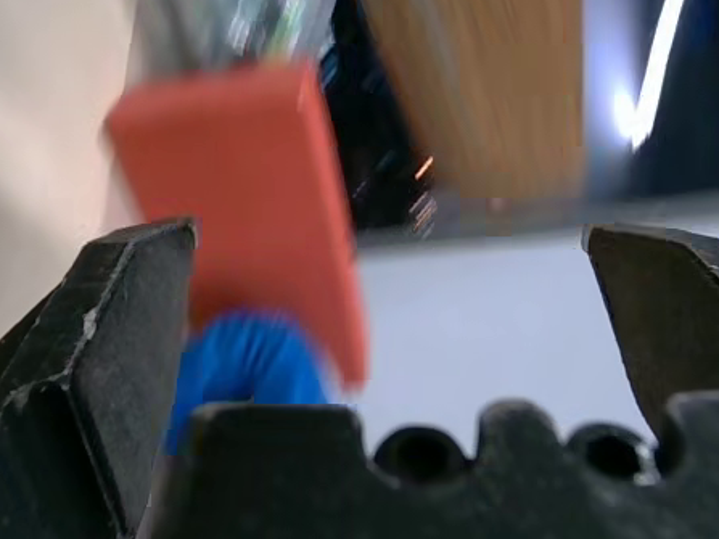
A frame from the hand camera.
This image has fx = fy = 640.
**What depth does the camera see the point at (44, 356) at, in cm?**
6.1 cm

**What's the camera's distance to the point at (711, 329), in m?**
0.073 m

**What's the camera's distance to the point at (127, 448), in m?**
0.070 m

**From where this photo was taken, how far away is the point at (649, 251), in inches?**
3.4 in

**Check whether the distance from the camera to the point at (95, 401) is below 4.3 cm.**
no

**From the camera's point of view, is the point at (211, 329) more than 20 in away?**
no

